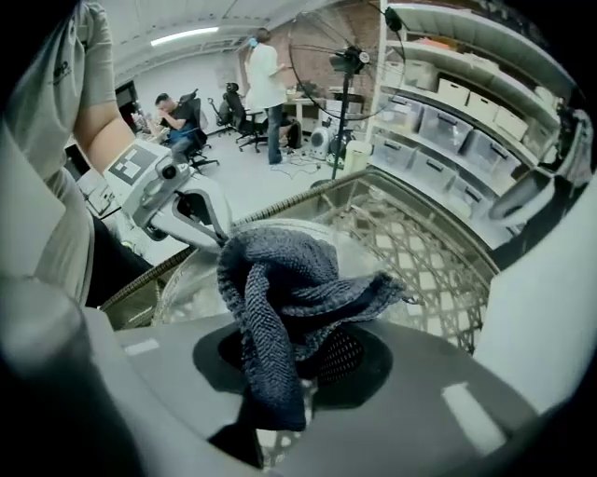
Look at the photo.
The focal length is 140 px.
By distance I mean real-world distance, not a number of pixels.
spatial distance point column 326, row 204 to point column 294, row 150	218.9 cm
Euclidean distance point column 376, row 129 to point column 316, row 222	166.5 cm
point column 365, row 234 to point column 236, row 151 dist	272.6 cm
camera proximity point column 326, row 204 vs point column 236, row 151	point column 326, row 204
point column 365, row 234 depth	20.2 cm
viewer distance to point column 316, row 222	21.9 cm
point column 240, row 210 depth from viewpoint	124.6 cm
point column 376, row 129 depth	115.9 cm
